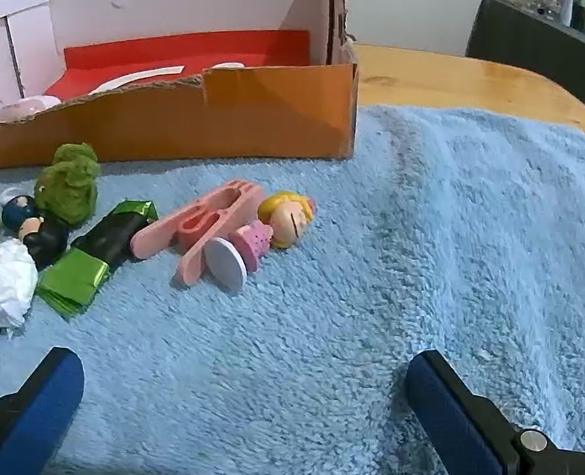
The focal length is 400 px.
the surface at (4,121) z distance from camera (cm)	16.9
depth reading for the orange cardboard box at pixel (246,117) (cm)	19.2
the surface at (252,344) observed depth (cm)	12.8
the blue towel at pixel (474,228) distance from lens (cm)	17.5
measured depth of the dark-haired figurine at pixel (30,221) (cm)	14.6
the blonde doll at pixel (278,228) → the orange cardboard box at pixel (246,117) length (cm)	6.9
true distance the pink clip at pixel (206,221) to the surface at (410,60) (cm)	36.6
